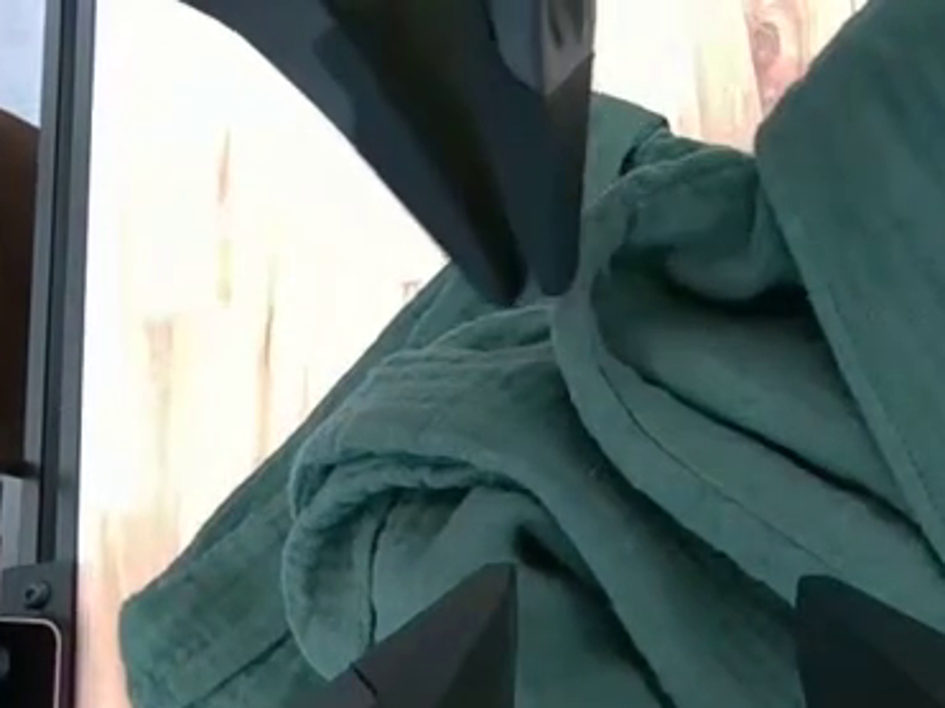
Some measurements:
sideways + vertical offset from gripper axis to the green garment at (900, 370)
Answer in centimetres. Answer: It's 4.3 cm to the right and 2.2 cm up in the gripper's frame.
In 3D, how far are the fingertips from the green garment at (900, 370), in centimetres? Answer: Around 6.2 cm, I'd say.
